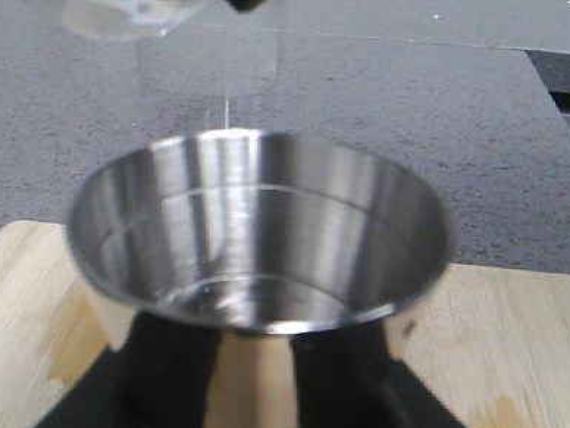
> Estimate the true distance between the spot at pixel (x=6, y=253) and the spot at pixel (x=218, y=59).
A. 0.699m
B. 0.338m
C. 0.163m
B.
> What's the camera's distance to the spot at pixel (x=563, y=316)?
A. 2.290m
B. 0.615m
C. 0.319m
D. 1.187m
C.
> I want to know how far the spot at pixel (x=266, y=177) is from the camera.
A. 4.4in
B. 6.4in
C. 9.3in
A.
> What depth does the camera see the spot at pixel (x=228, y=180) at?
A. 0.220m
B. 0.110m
B.
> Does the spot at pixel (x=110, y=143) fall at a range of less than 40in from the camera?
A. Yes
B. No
A.
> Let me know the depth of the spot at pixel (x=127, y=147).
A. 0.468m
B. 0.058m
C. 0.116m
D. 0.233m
A.
